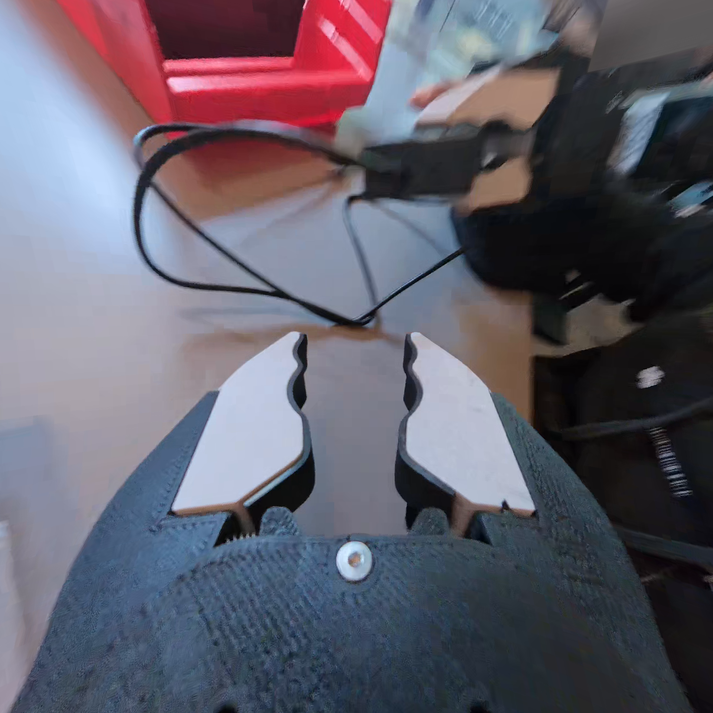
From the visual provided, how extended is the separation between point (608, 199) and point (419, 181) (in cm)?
30.7

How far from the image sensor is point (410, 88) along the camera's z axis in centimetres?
42.6

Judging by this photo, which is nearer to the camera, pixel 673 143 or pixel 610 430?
pixel 673 143

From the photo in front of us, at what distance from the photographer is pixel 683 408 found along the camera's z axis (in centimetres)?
22.6

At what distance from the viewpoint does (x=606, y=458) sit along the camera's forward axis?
24.3cm

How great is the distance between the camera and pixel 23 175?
0.629 ft

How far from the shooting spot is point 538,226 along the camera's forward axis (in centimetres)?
34.5

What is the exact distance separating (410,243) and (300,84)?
0.16m

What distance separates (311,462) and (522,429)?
0.06 meters

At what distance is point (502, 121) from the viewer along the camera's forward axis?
0.20 meters

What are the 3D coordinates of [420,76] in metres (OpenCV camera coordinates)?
(0.096, -0.421, 0.450)

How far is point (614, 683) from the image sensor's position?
0.126ft

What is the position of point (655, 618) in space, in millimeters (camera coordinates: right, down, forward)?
(191, 168, 191)

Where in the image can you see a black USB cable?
(137, 204)

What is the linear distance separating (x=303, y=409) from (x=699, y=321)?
1.090 ft

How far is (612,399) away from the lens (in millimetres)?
264

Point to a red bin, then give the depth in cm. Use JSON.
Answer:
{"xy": [247, 77], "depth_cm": 22.4}

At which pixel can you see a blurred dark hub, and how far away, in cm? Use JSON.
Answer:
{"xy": [424, 173], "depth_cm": 12.3}

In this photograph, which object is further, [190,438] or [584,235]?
[584,235]

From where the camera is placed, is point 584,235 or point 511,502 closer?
point 511,502

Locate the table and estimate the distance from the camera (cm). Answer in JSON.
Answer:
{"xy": [77, 308], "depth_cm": 17.6}
